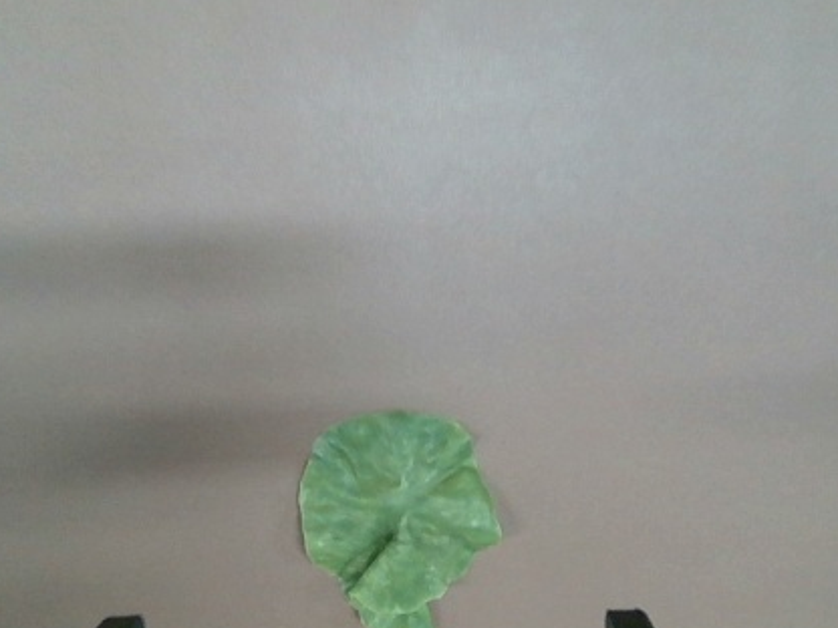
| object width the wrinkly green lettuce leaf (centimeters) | 10 |
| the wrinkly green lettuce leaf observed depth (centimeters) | 42 |
